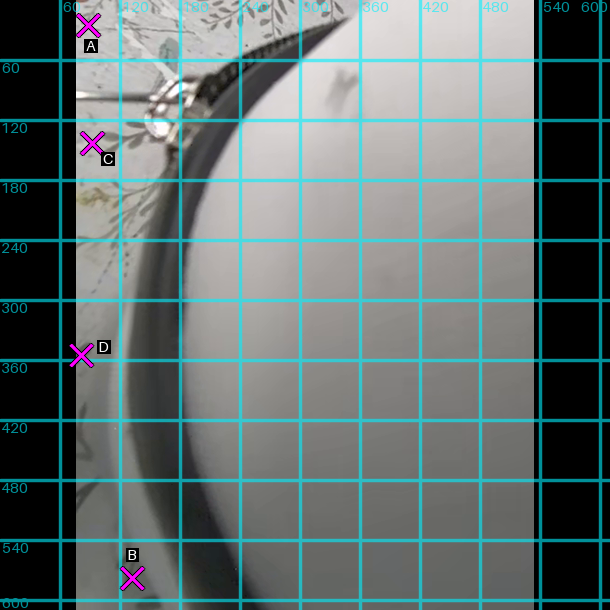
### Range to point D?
18.6 cm.

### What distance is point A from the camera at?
19.6 cm.

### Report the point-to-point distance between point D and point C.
6.1 cm.

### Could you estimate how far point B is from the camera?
18.7 cm.

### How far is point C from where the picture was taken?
19.3 cm.

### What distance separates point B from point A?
15.6 cm.

